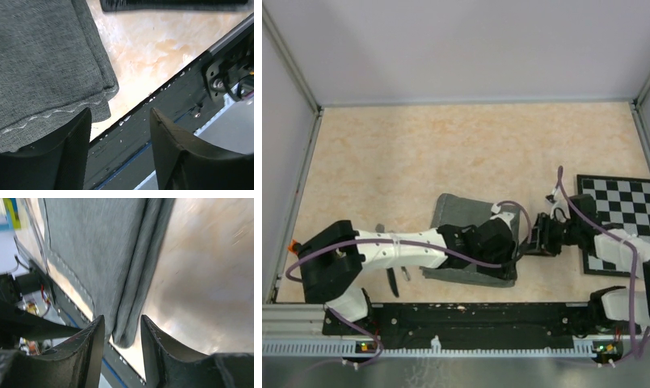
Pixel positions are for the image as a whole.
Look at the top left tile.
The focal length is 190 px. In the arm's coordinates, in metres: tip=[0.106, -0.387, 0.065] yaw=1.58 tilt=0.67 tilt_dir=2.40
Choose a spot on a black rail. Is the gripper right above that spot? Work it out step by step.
Black rail: at (177, 96)
Spot straight below the gripper: (101, 94)
Offset right in the picture ≈ 0.115 m
Offset up in the picture ≈ -0.034 m
Picture right, in the arm's axes = (cos(yaw), sin(yaw)) = (cos(1.58), sin(1.58)) = (-0.009, 1.000)
Picture up, in the arm's axes = (-sin(yaw), cos(yaw)) = (-1.000, -0.009)
Move = offset right · picture right + offset up · picture up = 0.115 · (-0.009, 1.000) + (-0.034) · (-1.000, -0.009) = (0.033, 0.115) m
Target = tip + move = (0.106, -0.387) + (0.033, 0.115) = (0.139, -0.272) m
Distance to move = √(0.033² + 0.115²) = 0.120 m
Lined up (within 0.02 m)? 0.120 ≥ 0.02, so no
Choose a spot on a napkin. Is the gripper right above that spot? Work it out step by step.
Napkin: at (9, 56)
Spot straight below the gripper: (101, 94)
Offset right in the picture ≈ -0.069 m
Offset up in the picture ≈ 0.042 m
Picture right, in the arm's axes = (cos(yaw), sin(yaw)) = (cos(1.58), sin(1.58)) = (-0.009, 1.000)
Picture up, in the arm's axes = (-sin(yaw), cos(yaw)) = (-1.000, -0.009)
Move = offset right · picture right + offset up · picture up = -0.069 · (-0.009, 1.000) + 0.042 · (-1.000, -0.009) = (-0.041, -0.069) m
Target = tip + move = (0.106, -0.387) + (-0.041, -0.069) = (0.065, -0.456) m
Distance to move = √((-0.041)² + (-0.069)²) = 0.080 m
Lined up (within 0.02 m)? 0.080 ≥ 0.02, so no
